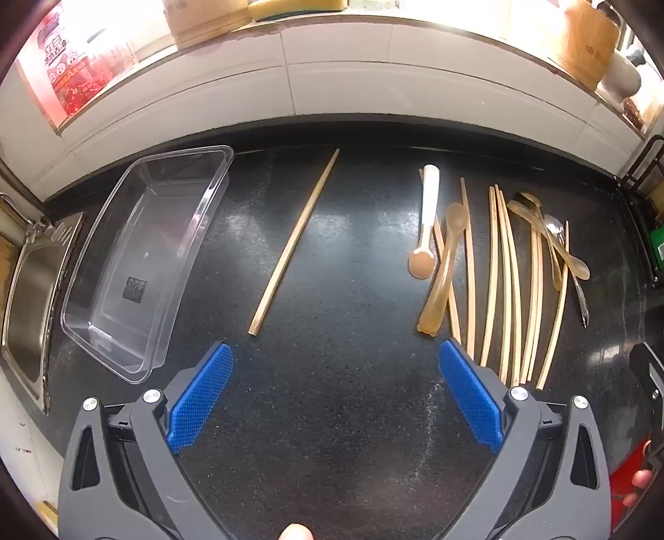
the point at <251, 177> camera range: 29cm.
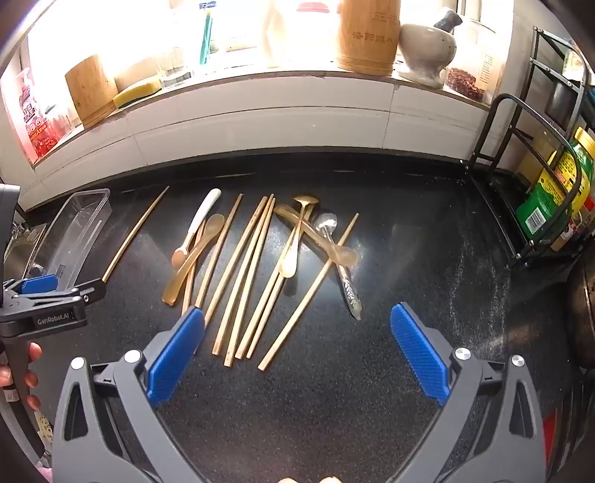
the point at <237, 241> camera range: 30cm.
